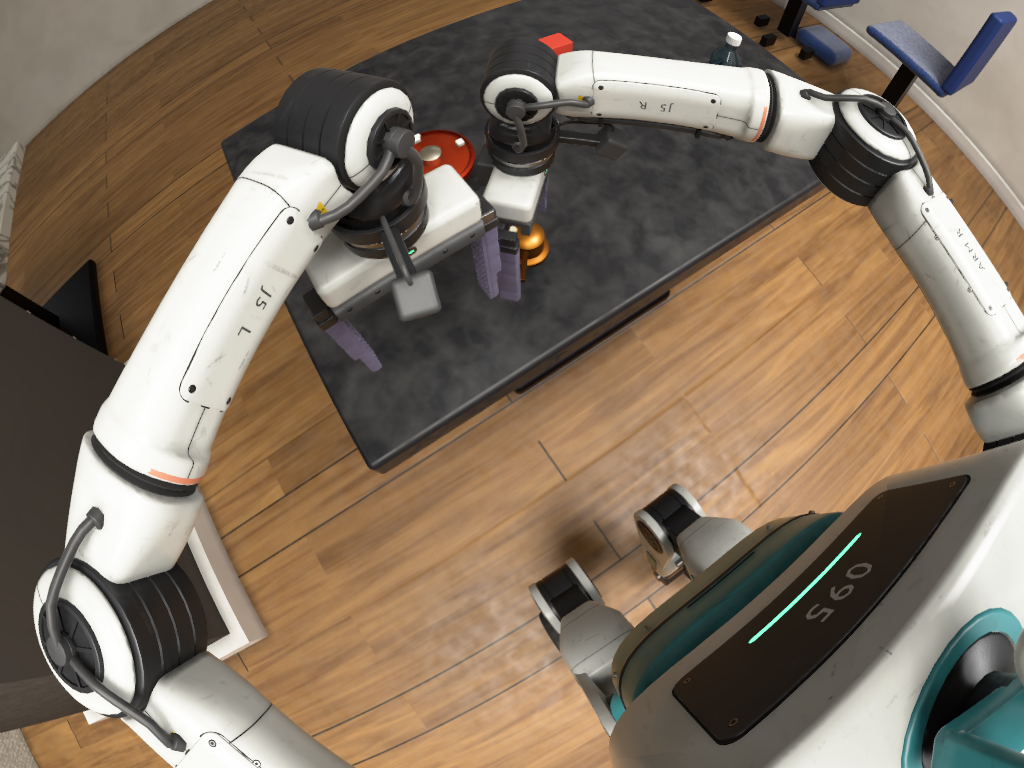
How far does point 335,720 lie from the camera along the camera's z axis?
3.795 feet

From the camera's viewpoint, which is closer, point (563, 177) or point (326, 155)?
point (326, 155)

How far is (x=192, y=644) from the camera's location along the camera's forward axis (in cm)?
19.2

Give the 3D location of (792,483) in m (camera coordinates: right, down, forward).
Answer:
(0.882, 0.313, 1.325)

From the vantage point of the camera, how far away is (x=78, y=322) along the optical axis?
153.5 centimetres

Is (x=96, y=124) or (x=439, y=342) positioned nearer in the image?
(x=439, y=342)

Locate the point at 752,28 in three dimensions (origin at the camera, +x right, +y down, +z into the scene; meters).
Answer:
(1.394, -2.060, 2.028)

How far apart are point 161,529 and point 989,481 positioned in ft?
1.36

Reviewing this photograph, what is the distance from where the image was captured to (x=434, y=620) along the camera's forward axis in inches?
49.32

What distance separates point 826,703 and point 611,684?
0.63 m

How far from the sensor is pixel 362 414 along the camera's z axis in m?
0.63

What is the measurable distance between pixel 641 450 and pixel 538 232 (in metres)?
0.91

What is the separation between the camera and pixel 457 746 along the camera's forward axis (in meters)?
1.13

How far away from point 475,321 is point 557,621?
57.0cm

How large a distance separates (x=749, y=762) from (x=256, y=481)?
5.099 feet

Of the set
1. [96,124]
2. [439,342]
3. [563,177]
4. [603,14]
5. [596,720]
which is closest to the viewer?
[439,342]

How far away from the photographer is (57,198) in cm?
189.4

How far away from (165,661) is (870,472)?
181.3 cm

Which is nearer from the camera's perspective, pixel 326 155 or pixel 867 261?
pixel 326 155

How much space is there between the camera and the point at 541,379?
1.41 meters

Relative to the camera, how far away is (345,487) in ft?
4.50

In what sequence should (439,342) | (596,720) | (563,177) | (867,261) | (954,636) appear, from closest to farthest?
(954,636)
(439,342)
(563,177)
(596,720)
(867,261)

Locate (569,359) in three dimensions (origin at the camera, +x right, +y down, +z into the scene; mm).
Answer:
(169, -72, 1414)
